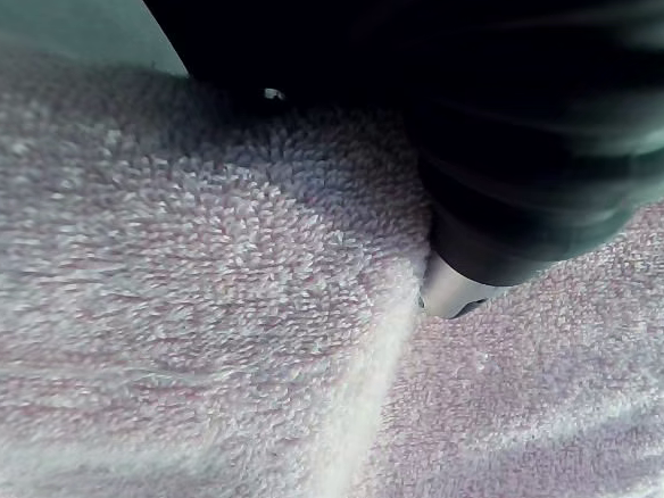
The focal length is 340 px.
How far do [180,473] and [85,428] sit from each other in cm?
2.5

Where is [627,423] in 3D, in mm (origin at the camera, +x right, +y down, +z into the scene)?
(91, 54, 101)

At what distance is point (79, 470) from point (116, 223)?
63 mm

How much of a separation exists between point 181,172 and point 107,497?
3.26 inches

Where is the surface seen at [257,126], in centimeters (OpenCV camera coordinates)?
(-1.6, -2.6, 7.4)

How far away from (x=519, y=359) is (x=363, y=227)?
0.070 metres

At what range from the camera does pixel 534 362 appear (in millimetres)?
101

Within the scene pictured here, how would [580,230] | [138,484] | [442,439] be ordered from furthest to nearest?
[442,439]
[138,484]
[580,230]

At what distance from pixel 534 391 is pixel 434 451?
3.6 centimetres

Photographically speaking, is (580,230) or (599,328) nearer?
(580,230)

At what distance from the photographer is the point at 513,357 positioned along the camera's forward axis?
10.1 cm

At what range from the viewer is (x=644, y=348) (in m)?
0.096

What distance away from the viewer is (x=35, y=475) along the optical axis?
8.4 centimetres

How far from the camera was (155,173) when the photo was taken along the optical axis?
0.075 metres

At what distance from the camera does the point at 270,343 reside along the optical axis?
2.64 inches

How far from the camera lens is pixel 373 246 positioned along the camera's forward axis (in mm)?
70

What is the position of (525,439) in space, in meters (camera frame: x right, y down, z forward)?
(0.060, 0.059, 0.104)

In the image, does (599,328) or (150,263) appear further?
(599,328)

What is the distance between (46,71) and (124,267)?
0.132 feet

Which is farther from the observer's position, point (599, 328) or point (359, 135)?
point (599, 328)

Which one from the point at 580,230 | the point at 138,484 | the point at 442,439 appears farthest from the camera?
the point at 442,439

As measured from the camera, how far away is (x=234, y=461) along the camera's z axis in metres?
0.075

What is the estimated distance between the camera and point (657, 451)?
10.4 cm
